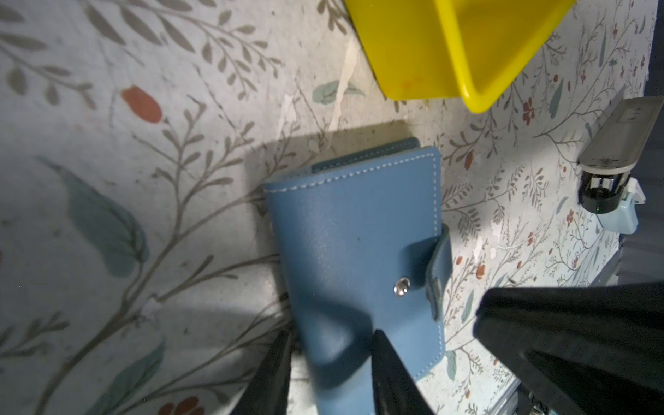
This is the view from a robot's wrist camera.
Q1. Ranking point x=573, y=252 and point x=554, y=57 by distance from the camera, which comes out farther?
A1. The more distant is point x=573, y=252.

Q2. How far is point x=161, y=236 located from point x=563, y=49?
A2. About 29.6 cm apart.

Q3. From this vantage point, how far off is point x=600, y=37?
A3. Somewhere near 23.2 cm.

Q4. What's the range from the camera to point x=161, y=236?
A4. Estimated at 6.9 cm.

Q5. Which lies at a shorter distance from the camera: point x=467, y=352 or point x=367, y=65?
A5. Pretty sure it's point x=367, y=65.

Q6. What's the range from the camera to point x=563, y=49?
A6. Depth: 19.4 cm.

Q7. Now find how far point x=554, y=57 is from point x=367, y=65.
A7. Just about 18.9 cm.

